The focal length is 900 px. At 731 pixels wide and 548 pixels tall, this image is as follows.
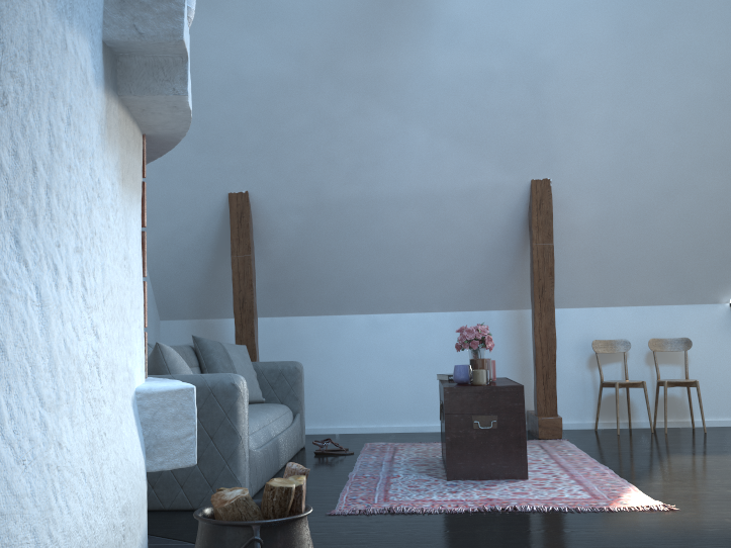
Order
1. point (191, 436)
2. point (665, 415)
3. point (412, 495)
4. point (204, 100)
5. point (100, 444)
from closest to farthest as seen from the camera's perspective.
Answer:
point (100, 444) < point (191, 436) < point (412, 495) < point (204, 100) < point (665, 415)

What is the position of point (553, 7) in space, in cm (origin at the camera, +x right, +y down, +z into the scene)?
(120, -171, 575)

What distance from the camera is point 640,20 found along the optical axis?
5.79 meters

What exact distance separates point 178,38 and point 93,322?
0.69 m

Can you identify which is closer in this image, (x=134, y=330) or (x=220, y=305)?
(x=134, y=330)

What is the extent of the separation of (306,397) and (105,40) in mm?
5458

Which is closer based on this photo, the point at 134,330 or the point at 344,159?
the point at 134,330

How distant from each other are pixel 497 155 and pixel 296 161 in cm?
144

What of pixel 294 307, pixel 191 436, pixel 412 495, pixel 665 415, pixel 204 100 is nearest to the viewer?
pixel 191 436

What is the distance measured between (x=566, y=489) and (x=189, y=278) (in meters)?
3.75

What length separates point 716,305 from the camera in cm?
716

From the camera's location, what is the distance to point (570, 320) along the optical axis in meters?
7.21

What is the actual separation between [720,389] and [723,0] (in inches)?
119

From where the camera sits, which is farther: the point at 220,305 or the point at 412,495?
the point at 220,305

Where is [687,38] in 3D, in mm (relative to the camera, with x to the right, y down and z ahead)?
(2087, -1528, 5860)

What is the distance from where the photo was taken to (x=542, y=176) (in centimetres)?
649

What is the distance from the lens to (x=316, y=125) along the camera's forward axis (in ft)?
20.6

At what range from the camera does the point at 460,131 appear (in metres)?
6.29

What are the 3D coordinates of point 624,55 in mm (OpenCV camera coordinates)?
(1704, -1444, 5934)

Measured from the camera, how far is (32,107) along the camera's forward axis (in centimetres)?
173

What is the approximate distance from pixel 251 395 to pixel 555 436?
2.23 metres

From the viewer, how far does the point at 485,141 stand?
20.8 feet

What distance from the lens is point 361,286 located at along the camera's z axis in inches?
281
